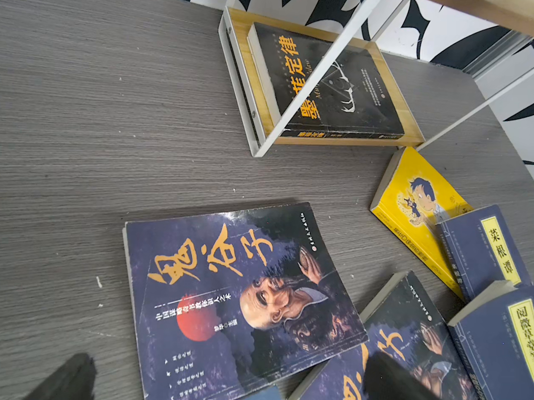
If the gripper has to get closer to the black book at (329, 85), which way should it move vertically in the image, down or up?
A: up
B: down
A: up
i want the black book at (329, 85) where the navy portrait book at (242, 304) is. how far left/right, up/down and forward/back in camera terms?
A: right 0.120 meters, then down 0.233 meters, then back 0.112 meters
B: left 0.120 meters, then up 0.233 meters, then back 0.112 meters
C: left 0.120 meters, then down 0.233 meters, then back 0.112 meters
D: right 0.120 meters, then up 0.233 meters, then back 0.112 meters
C: left 0.120 meters, then down 0.233 meters, then back 0.112 meters
